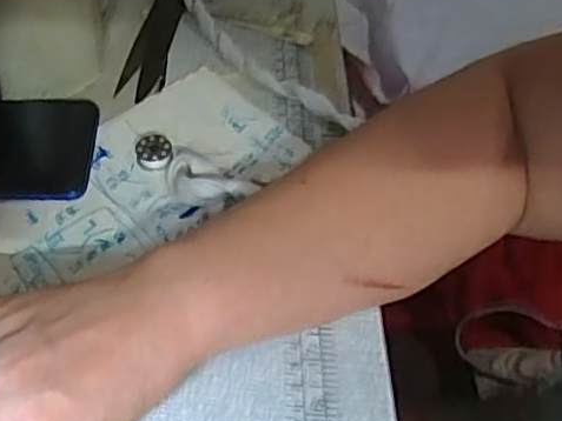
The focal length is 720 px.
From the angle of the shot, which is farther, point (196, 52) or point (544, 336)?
point (544, 336)

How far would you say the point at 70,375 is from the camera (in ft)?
0.889

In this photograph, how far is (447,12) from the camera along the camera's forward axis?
57.9 cm

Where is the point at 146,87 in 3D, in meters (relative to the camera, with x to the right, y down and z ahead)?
(-0.086, -0.079, 0.451)

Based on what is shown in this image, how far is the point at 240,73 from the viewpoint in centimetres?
44.9

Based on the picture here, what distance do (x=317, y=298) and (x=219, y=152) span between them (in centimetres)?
12.2

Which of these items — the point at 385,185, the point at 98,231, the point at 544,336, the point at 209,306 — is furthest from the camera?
the point at 544,336

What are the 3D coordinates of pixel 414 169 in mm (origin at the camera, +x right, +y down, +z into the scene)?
(58, -19, 343)

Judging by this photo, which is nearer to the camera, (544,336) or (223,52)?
(223,52)

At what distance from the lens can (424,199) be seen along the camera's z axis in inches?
13.39

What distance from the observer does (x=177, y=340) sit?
299mm

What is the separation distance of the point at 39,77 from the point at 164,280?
181 millimetres

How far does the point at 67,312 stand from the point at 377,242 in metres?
0.139

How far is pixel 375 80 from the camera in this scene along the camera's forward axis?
54.6 centimetres

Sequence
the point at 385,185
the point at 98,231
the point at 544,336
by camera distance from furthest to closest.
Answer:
1. the point at 544,336
2. the point at 98,231
3. the point at 385,185

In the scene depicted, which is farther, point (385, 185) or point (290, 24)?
point (290, 24)

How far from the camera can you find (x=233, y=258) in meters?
0.314

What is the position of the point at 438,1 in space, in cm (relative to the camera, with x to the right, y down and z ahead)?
(12.0, -16.4, 58.1)

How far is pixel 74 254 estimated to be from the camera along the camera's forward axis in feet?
1.187

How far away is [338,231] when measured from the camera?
0.329m

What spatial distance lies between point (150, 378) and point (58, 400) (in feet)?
0.130

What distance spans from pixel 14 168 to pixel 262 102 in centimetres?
16.5

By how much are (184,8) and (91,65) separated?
8.7 cm
